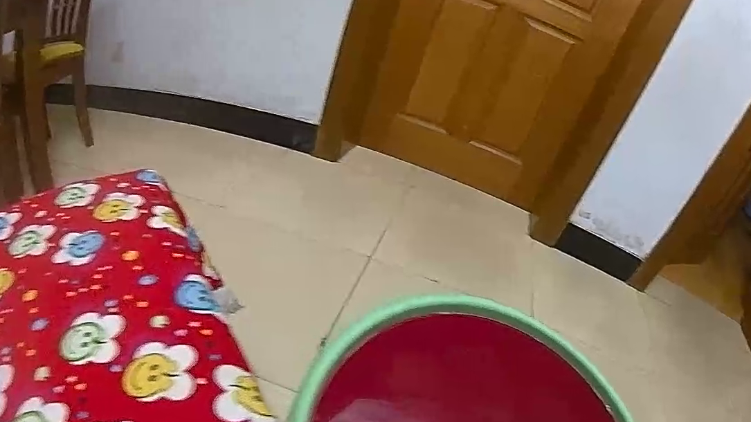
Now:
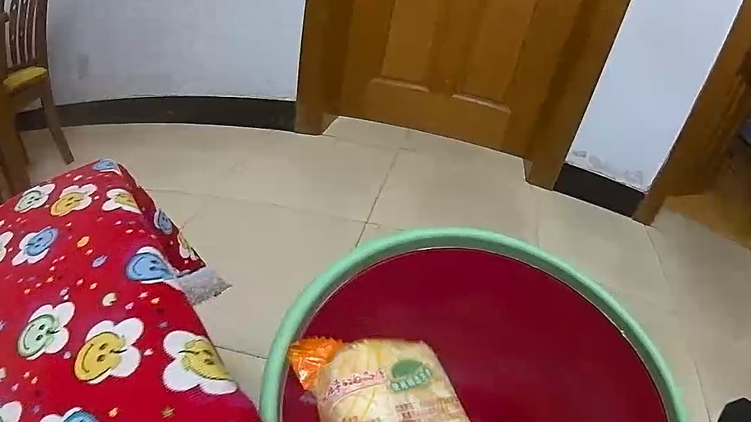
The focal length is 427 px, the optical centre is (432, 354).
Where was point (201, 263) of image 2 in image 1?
[220, 283]
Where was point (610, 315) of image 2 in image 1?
[598, 390]
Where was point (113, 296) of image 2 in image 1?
[163, 319]
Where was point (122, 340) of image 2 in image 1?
[173, 364]
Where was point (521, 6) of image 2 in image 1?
[548, 63]
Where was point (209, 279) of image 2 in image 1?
[226, 298]
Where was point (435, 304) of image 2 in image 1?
[443, 361]
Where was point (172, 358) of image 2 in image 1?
[223, 390]
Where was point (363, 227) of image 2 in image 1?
[366, 262]
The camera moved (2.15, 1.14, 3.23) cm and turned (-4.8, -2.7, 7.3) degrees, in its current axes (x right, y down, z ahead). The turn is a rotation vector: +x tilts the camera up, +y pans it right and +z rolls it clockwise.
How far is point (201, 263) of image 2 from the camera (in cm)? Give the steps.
Match in image 1: (220, 283)
Lens distortion: too large to triangulate
Depth by eye: about 40.4 cm
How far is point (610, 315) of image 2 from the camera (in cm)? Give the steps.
Match in image 1: (598, 390)
Lens distortion: too large to triangulate
Depth by eye: about 27.0 cm
